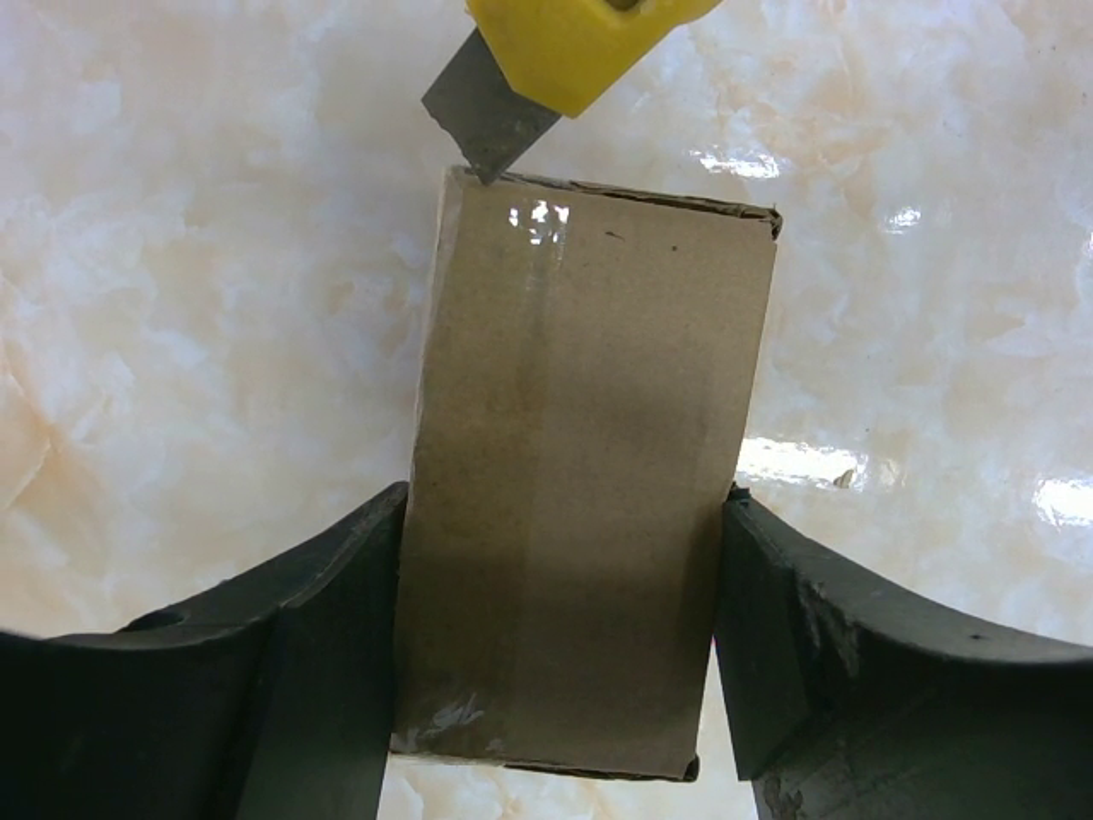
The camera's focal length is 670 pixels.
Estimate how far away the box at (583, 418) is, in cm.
12.2
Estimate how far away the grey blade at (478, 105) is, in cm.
9.3
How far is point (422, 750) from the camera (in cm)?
12.2
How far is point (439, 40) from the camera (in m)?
0.212
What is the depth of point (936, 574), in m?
0.231
